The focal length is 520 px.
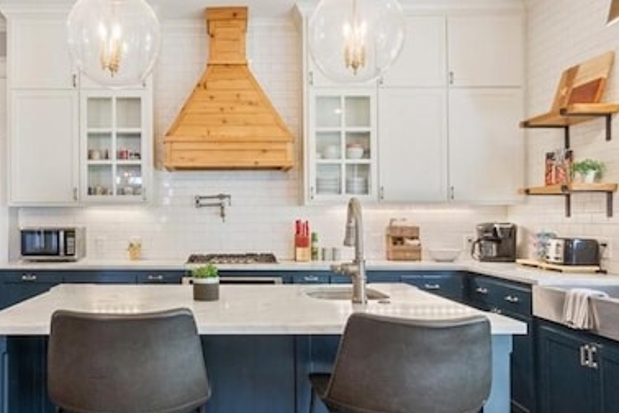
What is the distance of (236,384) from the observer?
1.84m

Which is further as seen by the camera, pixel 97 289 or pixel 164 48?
pixel 164 48

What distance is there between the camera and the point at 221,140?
4005 mm

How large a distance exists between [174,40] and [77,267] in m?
2.09

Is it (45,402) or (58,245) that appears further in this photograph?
(58,245)

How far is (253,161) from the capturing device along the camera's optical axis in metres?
4.05

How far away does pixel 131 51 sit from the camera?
1913 millimetres

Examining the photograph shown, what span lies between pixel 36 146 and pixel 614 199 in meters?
4.11

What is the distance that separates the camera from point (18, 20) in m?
3.94

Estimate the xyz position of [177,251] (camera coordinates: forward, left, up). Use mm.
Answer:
(4386, 1151, -390)

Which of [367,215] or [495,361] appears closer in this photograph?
[495,361]

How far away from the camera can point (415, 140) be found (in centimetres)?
435

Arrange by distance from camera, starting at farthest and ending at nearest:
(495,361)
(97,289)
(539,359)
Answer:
1. (539,359)
2. (97,289)
3. (495,361)

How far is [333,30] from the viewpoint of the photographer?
1.96 m

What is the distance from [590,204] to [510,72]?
52.4 inches

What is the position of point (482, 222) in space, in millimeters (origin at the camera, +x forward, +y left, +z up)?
(4671, -1450, -138)

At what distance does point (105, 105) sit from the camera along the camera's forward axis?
13.5 feet

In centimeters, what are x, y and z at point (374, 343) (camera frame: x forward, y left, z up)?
(145, -17, -38)

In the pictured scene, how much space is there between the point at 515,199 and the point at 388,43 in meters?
2.83

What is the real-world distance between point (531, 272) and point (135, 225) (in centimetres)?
303

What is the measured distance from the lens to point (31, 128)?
3954mm

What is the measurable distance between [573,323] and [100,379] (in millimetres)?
2281

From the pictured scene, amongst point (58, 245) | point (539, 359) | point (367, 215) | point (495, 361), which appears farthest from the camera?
point (367, 215)
